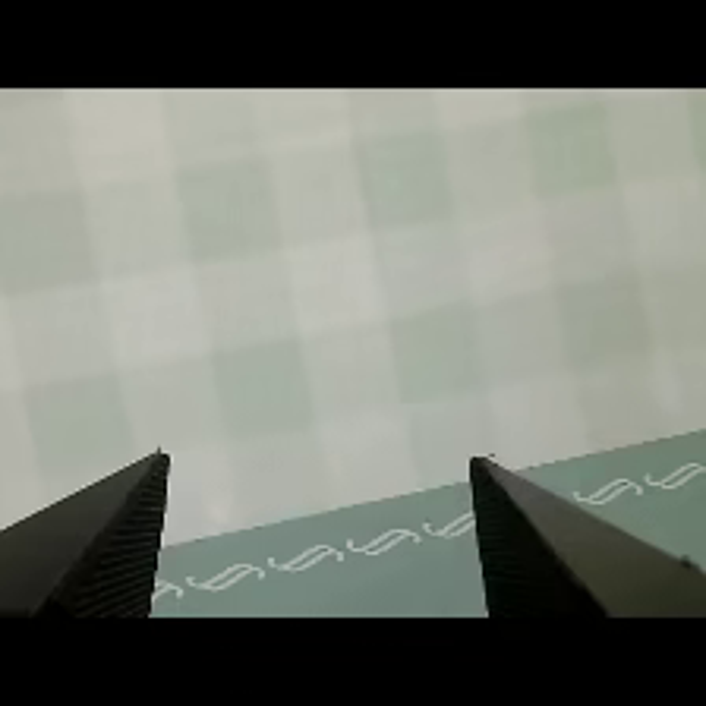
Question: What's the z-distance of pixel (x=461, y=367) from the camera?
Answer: 33.4 centimetres

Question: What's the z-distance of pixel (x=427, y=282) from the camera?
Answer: 33.3 centimetres

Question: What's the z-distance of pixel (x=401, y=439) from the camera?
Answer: 33.1 centimetres

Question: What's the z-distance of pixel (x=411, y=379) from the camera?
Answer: 33.2 centimetres

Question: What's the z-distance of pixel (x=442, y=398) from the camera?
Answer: 33.3 centimetres

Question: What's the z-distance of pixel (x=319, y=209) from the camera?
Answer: 32.7 centimetres

